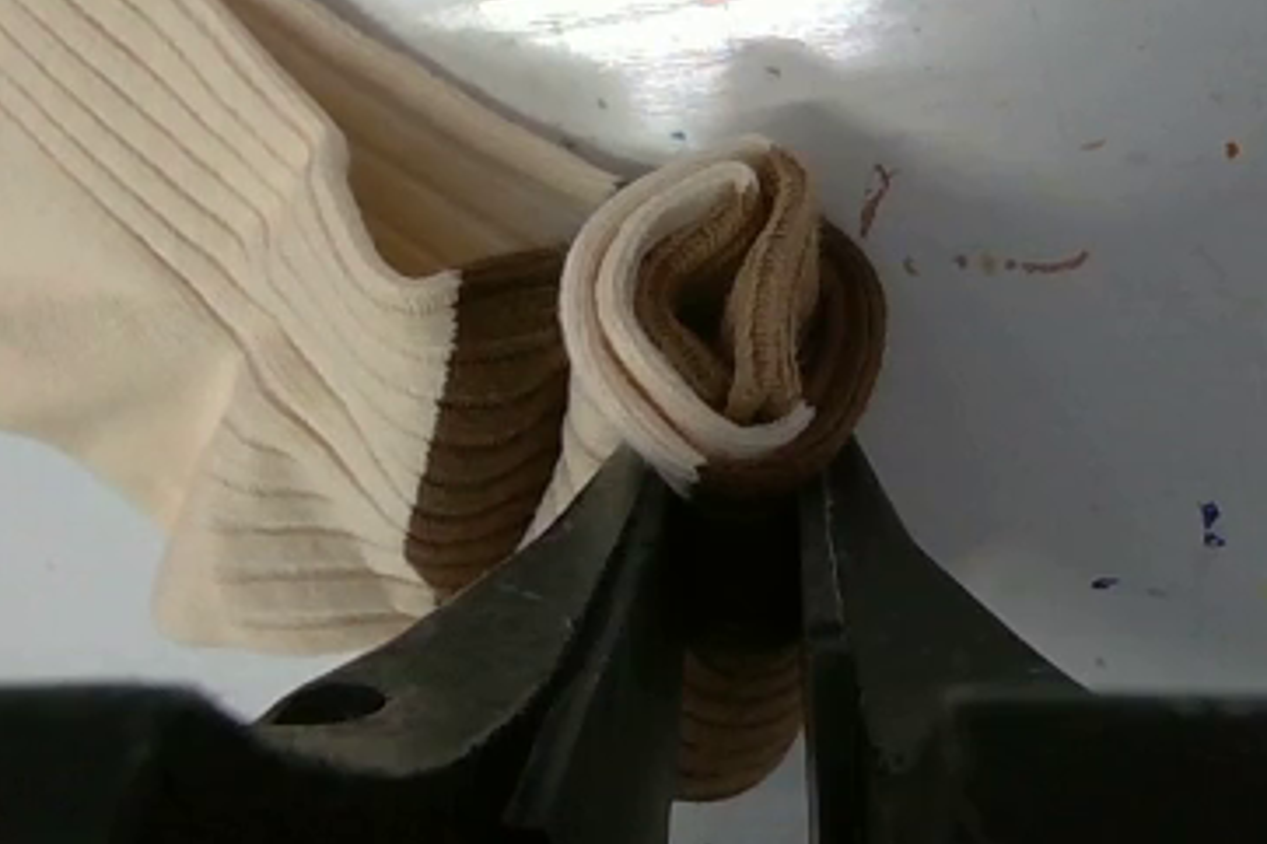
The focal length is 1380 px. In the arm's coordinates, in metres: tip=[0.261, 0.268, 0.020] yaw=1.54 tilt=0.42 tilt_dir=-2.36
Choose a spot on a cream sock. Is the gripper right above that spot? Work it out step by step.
Cream sock: at (36, 152)
Going straight down, the gripper lands at: (778, 395)
Error right in the image ≈ -0.092 m
Error up in the image ≈ 0.020 m
Image right, in the arm's axes = (cos(yaw), sin(yaw)) = (cos(1.54), sin(1.54)) = (0.031, 1.000)
Image up, in the arm's axes = (-sin(yaw), cos(yaw)) = (-1.000, 0.031)
Move = error right × image right + error up × image up = -0.092 × (0.031, 1.000) + 0.020 × (-1.000, 0.031) = (-0.023, -0.091) m
Goal = tip + move = (0.261, 0.268) + (-0.023, -0.091) = (0.238, 0.177) m
Distance to move = √((-0.023)² + (-0.091)²) = 0.094 m
Lined up (within 0.02 m)? 0.094 ≥ 0.02, so no
